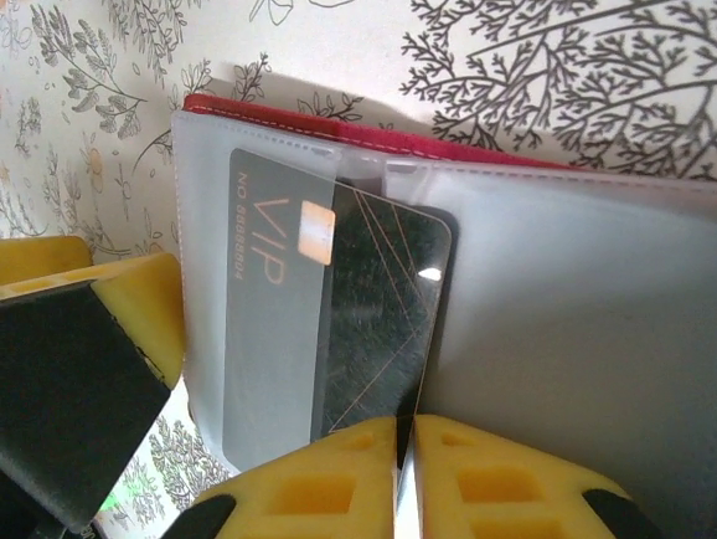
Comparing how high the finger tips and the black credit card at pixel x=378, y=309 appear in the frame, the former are lower.
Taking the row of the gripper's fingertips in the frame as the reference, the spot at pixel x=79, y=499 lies below it.
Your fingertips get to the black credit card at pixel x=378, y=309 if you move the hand 0.5 cm left, 2.3 cm up and 0.9 cm forward.
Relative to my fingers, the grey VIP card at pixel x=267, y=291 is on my left.
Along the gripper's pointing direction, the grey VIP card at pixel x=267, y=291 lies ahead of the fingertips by 2.6 cm.
